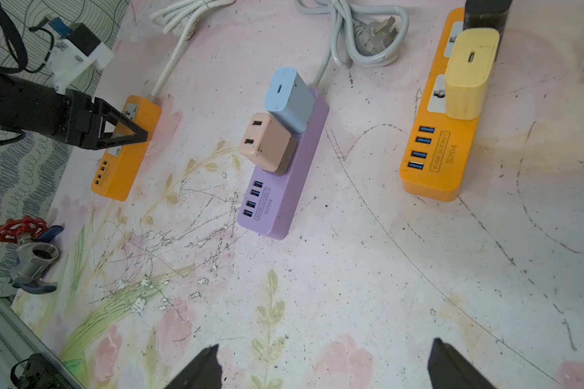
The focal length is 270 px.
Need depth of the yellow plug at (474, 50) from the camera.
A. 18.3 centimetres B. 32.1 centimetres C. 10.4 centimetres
A
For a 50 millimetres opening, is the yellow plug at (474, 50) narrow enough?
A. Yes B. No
A
